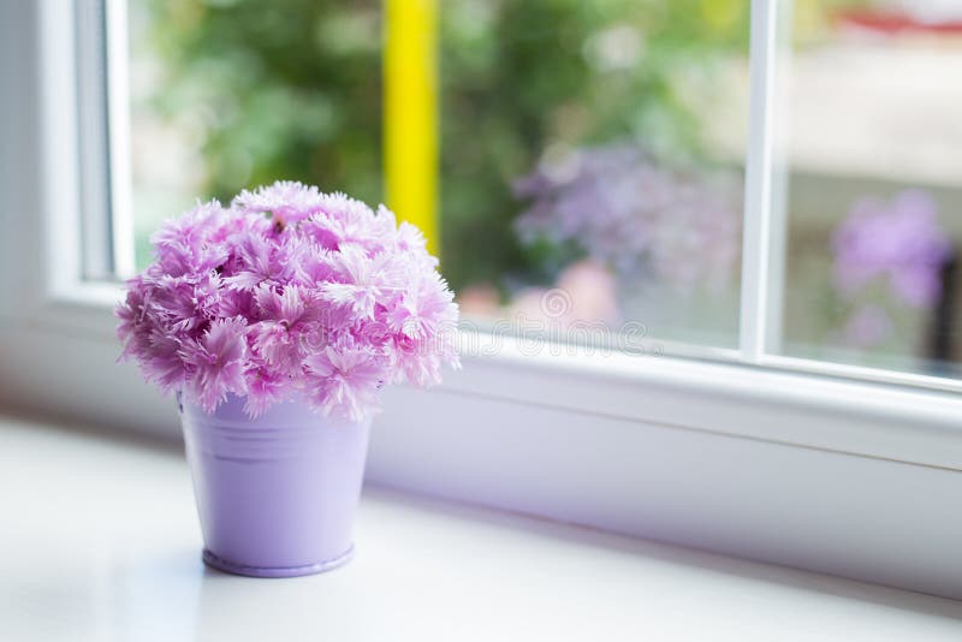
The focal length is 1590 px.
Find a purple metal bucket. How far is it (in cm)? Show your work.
Location: (275, 487)
Edges: (179, 405), (350, 557)
Apparent span = √((350 − 179)² + (557 − 405)²) = 229 px
True span ≈ 8.1 cm
Distance from the camera = focal length × true span / apparent span = 1590 × 8.1 / 229 = 56.2 cm
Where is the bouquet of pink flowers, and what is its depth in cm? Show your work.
Location: (289, 304)
Edges: (120, 304), (455, 304)
Apparent span = 455 − 120 = 335 px
True span ≈ 11.3 cm
Distance from the camera = focal length × true span / apparent span = 1590 × 11.3 / 335 = 53.6 cm
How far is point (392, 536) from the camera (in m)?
0.615
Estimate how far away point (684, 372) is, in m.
0.616
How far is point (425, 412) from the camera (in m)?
0.670
